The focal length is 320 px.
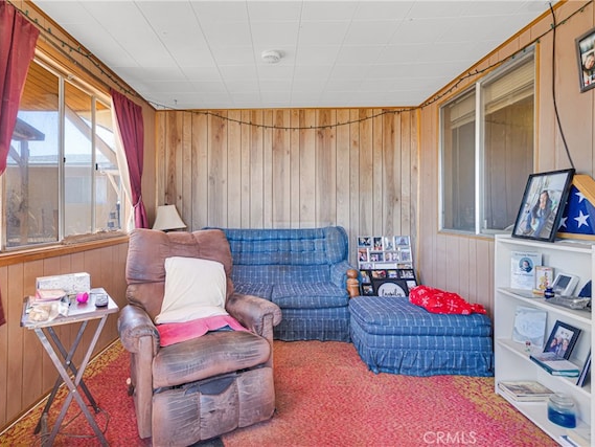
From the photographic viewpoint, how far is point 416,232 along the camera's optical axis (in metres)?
3.74

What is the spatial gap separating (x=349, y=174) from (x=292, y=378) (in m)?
2.36

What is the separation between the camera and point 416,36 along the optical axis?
7.26 ft

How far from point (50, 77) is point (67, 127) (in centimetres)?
32

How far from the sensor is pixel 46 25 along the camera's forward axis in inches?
79.0

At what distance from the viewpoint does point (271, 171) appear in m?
3.77

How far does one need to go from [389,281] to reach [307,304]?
45.4 inches

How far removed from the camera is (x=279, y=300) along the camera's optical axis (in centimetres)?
289

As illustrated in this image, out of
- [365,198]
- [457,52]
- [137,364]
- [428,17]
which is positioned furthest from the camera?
[365,198]

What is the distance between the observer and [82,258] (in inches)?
93.0

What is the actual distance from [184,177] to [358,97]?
2.19 metres

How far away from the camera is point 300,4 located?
1866mm

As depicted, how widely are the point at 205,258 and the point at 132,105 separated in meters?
1.82

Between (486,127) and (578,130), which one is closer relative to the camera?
(578,130)

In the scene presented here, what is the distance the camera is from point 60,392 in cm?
206

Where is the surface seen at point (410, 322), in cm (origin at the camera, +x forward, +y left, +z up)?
(231, -83, -73)

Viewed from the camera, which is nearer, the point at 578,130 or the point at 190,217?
the point at 578,130

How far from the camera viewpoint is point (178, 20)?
6.64ft

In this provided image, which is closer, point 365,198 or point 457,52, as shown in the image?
point 457,52

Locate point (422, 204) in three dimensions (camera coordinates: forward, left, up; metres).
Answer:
(3.67, -1.46, 0.22)

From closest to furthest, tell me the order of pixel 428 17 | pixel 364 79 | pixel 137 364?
pixel 137 364
pixel 428 17
pixel 364 79

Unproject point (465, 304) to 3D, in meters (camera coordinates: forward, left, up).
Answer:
(2.42, -1.30, -0.62)

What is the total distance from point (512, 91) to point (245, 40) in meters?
1.99
